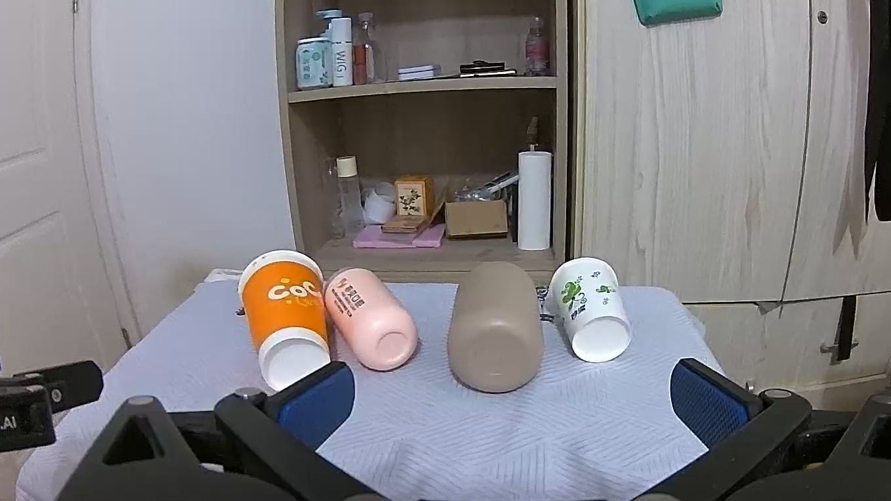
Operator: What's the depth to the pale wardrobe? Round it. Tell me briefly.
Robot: Around 0.70 m.
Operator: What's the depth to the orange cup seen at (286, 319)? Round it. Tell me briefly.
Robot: Around 0.37 m.
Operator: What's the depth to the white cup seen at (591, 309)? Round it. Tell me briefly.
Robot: Around 0.41 m.
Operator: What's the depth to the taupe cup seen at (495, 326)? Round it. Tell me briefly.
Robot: Around 0.36 m.
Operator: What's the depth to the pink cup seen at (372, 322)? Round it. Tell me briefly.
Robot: Around 0.39 m.
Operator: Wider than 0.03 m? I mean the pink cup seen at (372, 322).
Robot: yep
